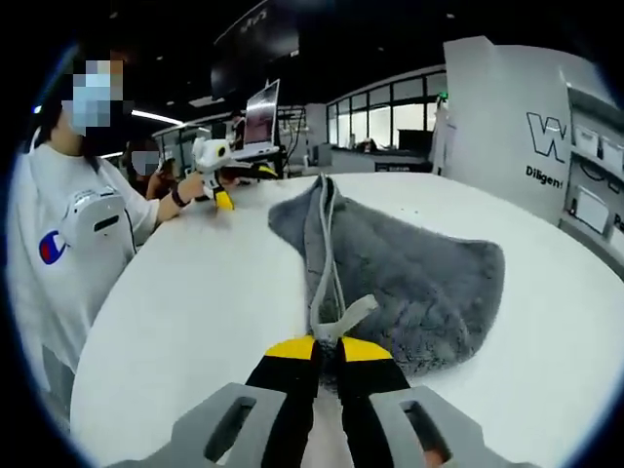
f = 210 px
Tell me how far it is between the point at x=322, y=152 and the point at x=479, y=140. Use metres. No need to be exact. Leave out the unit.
4.11
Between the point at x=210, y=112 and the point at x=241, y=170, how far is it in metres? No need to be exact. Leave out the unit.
6.55
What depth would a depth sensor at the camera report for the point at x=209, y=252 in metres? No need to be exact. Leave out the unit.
0.30
